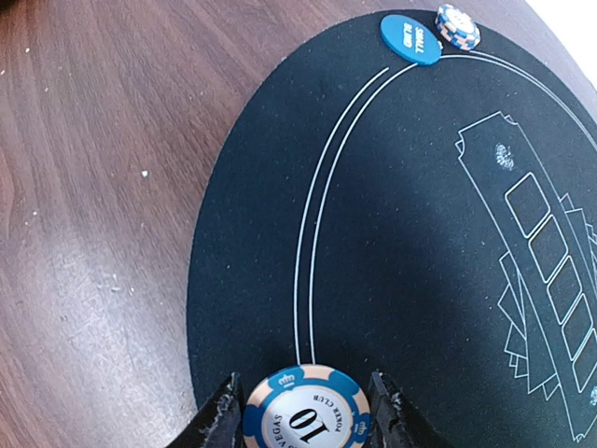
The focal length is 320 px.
Who is nearer to the camera, the blue-and-cream striped chip seen at (x=303, y=416) or the black mat seen at (x=392, y=234)?
A. the blue-and-cream striped chip
B. the black mat

A

camera to point (x=329, y=44) distance pls
A. 17.4 centimeters
B. 33.8 centimeters
C. 65.7 centimeters
D. 127.9 centimeters

A

What is the distance between the camera and point (x=238, y=166)?
A. 1.9 centimeters
B. 14.0 centimeters
C. 7.2 centimeters
D. 3.7 centimeters

B

Estimate depth: point (x=373, y=91).
A. 9.2 centimeters
B. 17.0 centimeters

B

Give the depth of point (x=395, y=128) relative to the camera.
A. 3.6 centimeters
B. 7.7 centimeters
C. 35.9 centimeters
D. 16.6 centimeters

D

The blue-and-cream striped chip seen at (x=303, y=416) and the black mat seen at (x=392, y=234): distance?
A. 18.1 centimeters
B. 9.5 centimeters

B

closer to camera: point (x=164, y=145) or point (x=557, y=283)?
A. point (x=557, y=283)
B. point (x=164, y=145)

B

